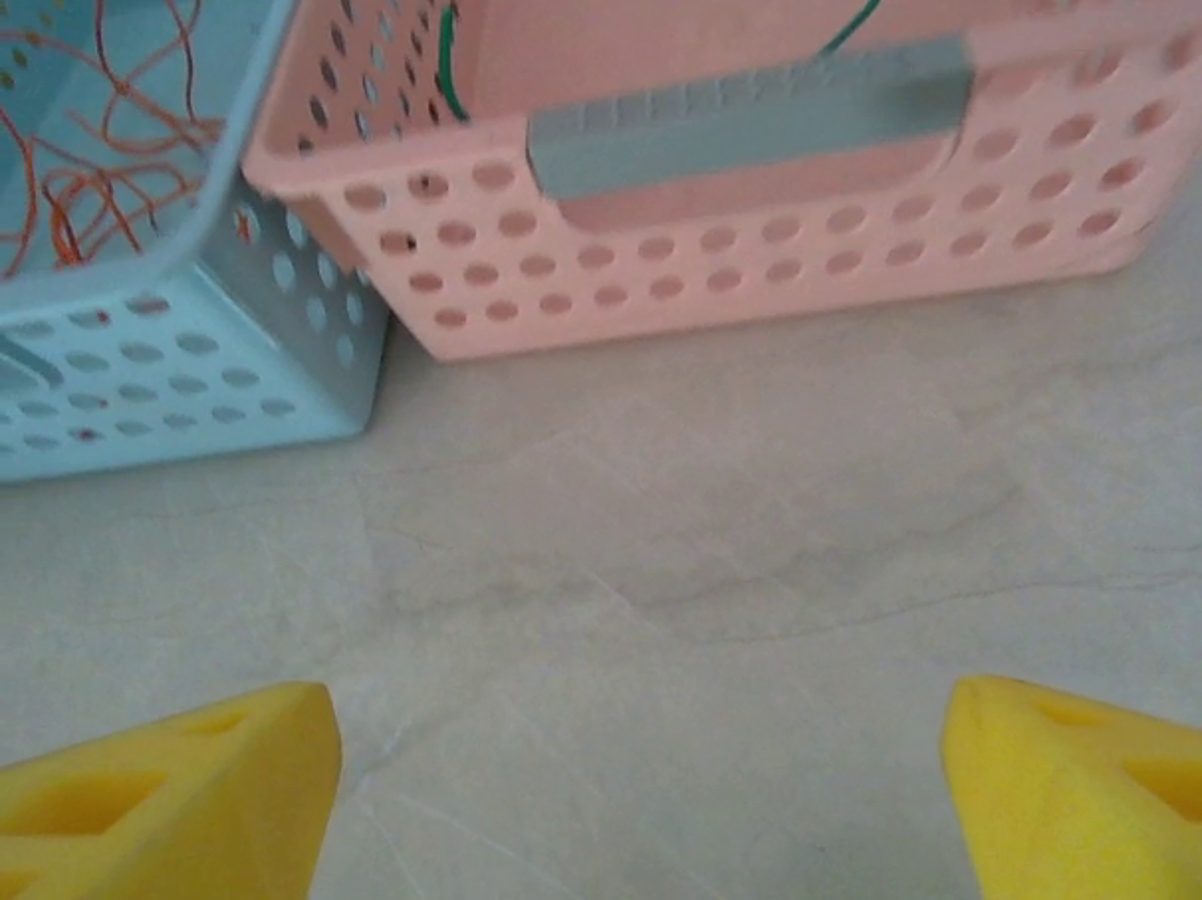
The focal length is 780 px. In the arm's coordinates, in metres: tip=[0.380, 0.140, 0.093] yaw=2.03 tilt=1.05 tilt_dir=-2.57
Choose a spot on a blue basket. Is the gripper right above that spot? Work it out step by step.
Blue basket: at (205, 334)
Spot straight below the gripper: (712, 808)
Error right in the picture ≈ -0.100 m
Error up in the picture ≈ 0.089 m
Picture right, in the arm's axes = (cos(yaw), sin(yaw)) = (cos(2.03), sin(2.03)) = (-0.443, 0.896)
Picture up, in the arm's axes = (-sin(yaw), cos(yaw)) = (-0.896, -0.443)
Move = error right * picture right + error up * picture up = -0.100 * (-0.443, 0.896) + 0.089 * (-0.896, -0.443) = (-0.035, -0.129) m
Target = tip + move = (0.380, 0.140) + (-0.035, -0.129) = (0.345, 0.011) m
Distance to move = sqrt((-0.035)^2 + (-0.129)^2) = 0.134 m
Lined up (within 0.02 m)? 0.134 >= 0.02, so no
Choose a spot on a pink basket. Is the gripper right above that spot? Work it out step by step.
Pink basket: at (1113, 56)
Spot straight below the gripper: (712, 808)
Error right in the picture ≈ 0.088 m
Error up in the picture ≈ 0.110 m
Picture right, in the arm's axes = (cos(yaw), sin(yaw)) = (cos(2.03), sin(2.03)) = (-0.443, 0.896)
Picture up, in the arm's axes = (-sin(yaw), cos(yaw)) = (-0.896, -0.443)
Move = error right * picture right + error up * picture up = 0.088 * (-0.443, 0.896) + 0.110 * (-0.896, -0.443) = (-0.138, 0.030) m
Target = tip + move = (0.380, 0.140) + (-0.138, 0.030) = (0.242, 0.170) m
Distance to move = sqrt((-0.138)^2 + 0.030^2) = 0.141 m
Lined up (within 0.02 m)? 0.141 >= 0.02, so no
